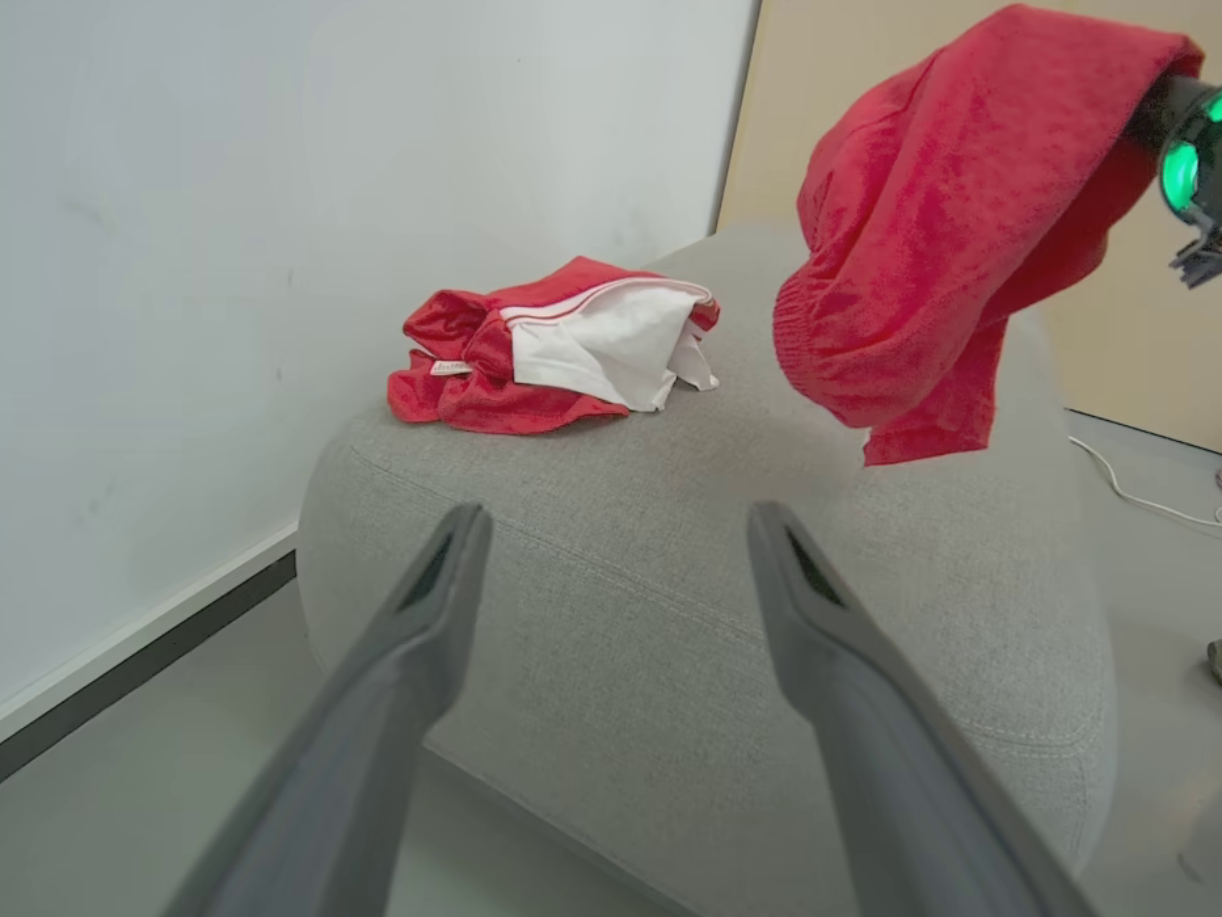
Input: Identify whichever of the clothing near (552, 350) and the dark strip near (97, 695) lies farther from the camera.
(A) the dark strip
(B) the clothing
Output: (A)
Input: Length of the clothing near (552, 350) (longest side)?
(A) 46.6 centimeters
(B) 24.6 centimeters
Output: (B)
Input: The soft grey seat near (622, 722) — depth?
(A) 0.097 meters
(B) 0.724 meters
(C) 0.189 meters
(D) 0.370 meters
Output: (D)
